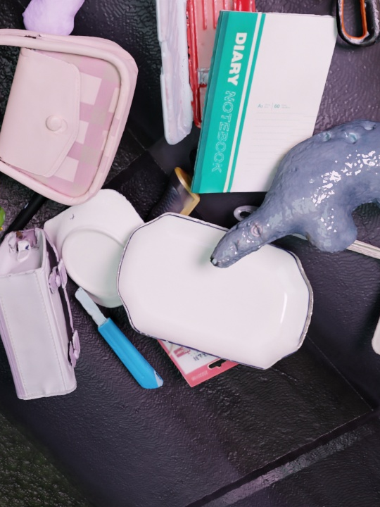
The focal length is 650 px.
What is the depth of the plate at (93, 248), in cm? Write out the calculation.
Opposite edges: (68, 208), (122, 304)
Real size across the line of sight ≈ 15.0 cm
Apparent size = sqrt((122 - 68)^2 + (304 - 208)^2) = 110 px
Depth = focal length * real size / apparent size = 650 * 15.0 / 110 = 88.6 cm
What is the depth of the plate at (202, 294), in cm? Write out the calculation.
Opposite edges: (119, 263), (310, 322)
Real size across the line of sight ≈ 25.7 cm
Apparent size = sqrt((310 - 119)^2 + (322 - 263)^2) = 200 px
Depth = focal length * real size / apparent size = 650 * 25.7 / 200 = 83.5 cm
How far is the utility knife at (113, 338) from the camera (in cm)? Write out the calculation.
Opposite edges: (76, 291), (156, 388)
Real size across the line of sight ≈ 18.4 cm
Apparent size = sqrt((156 - 76)^2 + (388 - 291)^2) = 126 px
Depth = focal length * real size / apparent size = 650 * 18.4 / 126 = 94.9 cm
